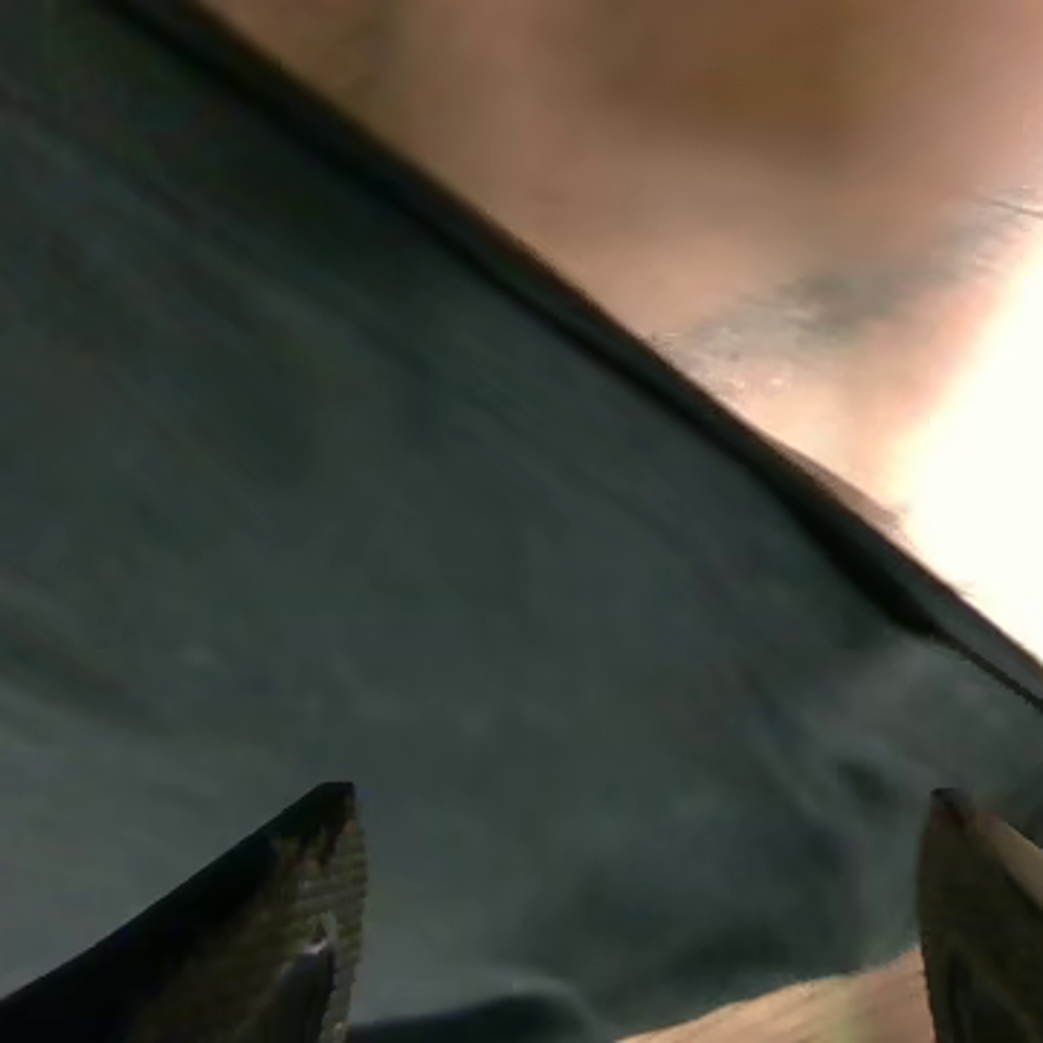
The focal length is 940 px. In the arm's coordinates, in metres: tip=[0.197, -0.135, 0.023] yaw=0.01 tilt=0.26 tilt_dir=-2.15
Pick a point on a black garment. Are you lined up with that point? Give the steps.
Black garment: at (236, 511)
Going straight down, the gripper lands at: (686, 602)
Gap right in the image ≈ -0.064 m
Gap up in the image ≈ 0.007 m
Image right, in the arm's axes = (cos(yaw), sin(yaw)) = (cos(0.01), sin(0.01)) = (1.000, 0.010)
Image up, in the arm's axes = (-sin(yaw), cos(yaw)) = (-0.010, 1.000)
Move = gap right × image right + gap up × image up = -0.064 × (1.000, 0.010) + 0.007 × (-0.010, 1.000) = (-0.064, 0.006) m
Target = tip + move = (0.197, -0.135) + (-0.064, 0.006) = (0.133, -0.129) m
Length of the move = √((-0.064)² + 0.006²) = 0.064 m
Lined up (within 0.02 m)? 0.064 ≥ 0.02, so no
